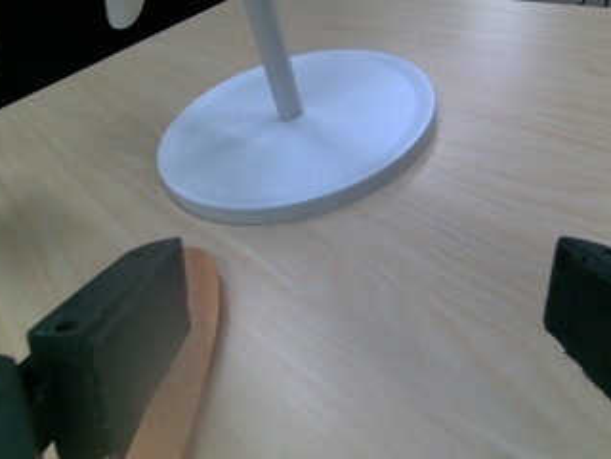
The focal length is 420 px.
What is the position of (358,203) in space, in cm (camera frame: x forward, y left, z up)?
(24.0, -3.1, 1.5)

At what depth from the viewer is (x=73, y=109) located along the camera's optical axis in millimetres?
444

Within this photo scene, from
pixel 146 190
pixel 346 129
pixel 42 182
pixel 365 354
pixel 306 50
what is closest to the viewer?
pixel 365 354

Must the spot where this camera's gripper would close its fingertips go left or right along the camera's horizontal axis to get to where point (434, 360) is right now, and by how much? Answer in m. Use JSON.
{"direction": "right", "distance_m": 0.037}

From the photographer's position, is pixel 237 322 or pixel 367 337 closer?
pixel 367 337

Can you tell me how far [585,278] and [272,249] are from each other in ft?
0.556

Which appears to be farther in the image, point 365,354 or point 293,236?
point 293,236

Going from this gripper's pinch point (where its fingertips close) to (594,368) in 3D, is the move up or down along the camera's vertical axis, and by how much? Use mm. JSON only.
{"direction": "down", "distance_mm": 21}

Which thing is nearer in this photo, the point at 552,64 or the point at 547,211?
the point at 547,211

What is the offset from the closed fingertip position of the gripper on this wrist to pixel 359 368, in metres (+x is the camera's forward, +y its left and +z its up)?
(0.059, -0.007, -0.051)

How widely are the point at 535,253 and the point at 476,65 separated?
0.634 ft

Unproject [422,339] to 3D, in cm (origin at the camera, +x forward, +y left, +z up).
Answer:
(17.2, -5.0, -4.6)

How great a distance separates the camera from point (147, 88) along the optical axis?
43.7 cm

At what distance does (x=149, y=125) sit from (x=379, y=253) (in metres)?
0.263

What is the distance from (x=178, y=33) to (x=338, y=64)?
1.000 ft

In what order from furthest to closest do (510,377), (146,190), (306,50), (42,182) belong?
(306,50)
(42,182)
(146,190)
(510,377)

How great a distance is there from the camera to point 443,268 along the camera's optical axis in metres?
0.195

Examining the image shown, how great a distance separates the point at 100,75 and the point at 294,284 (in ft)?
1.413

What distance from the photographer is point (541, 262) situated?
0.603 ft

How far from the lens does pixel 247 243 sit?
0.784 ft

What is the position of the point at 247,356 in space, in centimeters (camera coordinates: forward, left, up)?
(18.7, 2.6, -5.7)

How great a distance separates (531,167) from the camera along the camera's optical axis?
8.96 inches

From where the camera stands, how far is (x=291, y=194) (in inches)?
9.55

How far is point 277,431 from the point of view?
161 millimetres

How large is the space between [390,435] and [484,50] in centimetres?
31.2

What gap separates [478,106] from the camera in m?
0.280

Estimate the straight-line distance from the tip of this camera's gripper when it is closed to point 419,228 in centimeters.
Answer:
11.4
